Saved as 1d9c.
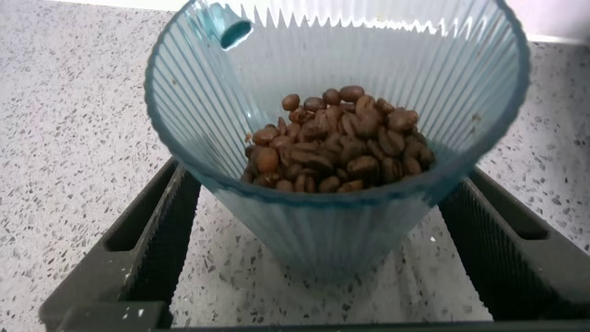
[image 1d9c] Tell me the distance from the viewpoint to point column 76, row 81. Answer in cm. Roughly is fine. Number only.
25
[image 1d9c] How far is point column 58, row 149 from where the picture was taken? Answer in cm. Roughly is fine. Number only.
21
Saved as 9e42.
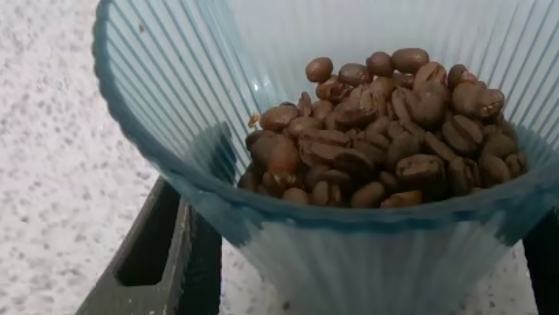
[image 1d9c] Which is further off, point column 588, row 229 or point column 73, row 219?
point column 73, row 219
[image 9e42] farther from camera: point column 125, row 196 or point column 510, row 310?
point column 125, row 196
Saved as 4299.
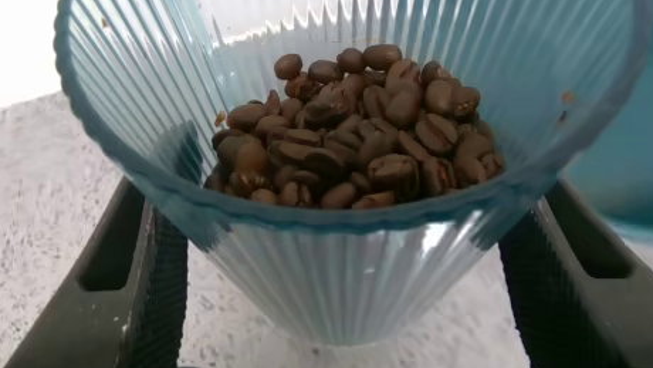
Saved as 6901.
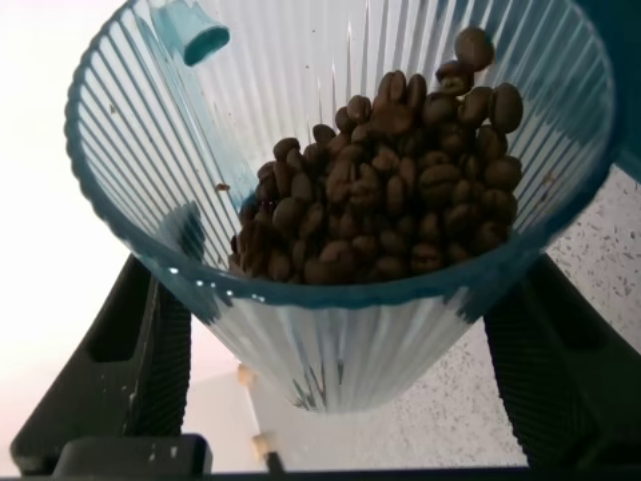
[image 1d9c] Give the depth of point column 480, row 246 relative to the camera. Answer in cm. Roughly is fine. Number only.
9
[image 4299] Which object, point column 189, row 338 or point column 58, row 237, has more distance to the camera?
point column 58, row 237
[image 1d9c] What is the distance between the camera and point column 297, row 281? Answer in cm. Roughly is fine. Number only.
14
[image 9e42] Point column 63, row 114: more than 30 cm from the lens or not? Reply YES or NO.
NO
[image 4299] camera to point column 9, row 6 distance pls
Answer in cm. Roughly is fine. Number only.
31
